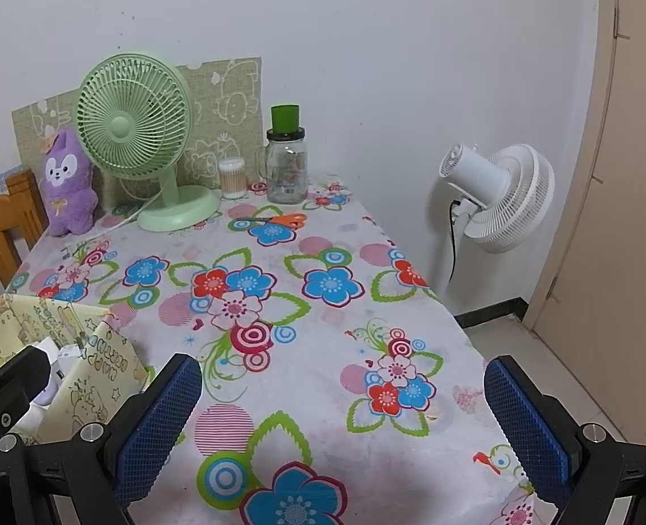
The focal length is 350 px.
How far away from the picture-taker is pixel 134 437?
6.9cm

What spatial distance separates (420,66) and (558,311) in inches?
43.02

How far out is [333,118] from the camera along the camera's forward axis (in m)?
0.754

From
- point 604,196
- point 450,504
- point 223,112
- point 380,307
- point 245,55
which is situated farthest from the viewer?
point 604,196

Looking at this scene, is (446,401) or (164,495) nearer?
(164,495)

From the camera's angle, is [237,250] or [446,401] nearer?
[446,401]

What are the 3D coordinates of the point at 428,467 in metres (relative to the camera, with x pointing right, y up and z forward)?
(0.089, -0.180, 0.256)

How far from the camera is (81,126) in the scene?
0.450 m

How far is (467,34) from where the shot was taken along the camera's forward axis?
0.693 meters

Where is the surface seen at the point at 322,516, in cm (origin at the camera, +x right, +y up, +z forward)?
(-0.3, -20.3, 22.5)

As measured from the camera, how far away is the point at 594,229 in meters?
0.952

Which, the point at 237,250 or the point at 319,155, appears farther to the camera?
the point at 319,155

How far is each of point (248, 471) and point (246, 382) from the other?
0.100 meters

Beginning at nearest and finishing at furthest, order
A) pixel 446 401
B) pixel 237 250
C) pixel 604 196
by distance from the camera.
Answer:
pixel 446 401 < pixel 237 250 < pixel 604 196

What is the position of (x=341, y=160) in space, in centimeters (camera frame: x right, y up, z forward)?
(4.4, 24.6, 81.7)

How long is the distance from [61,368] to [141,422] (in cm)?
29.8

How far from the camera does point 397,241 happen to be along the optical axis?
99.7 centimetres

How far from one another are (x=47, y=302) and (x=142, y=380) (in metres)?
0.137

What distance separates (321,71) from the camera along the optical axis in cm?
68.4

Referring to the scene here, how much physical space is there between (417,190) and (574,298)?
0.808 meters

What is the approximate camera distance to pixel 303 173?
2.172 feet

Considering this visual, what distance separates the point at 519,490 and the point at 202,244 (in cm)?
55.5

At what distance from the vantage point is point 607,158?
2.732 feet
